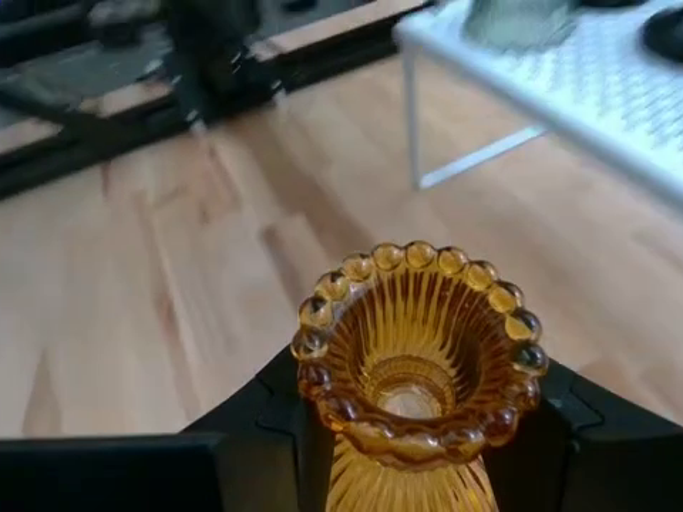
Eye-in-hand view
* **depth to the point at [269, 404] (centimetres):** 6.6
* **the point at [215, 380] ↔ the point at [269, 404] distance (centimetres):** 29.4
* **more distant of the point at [410, 141] / the point at [209, 215]:** point at [209, 215]
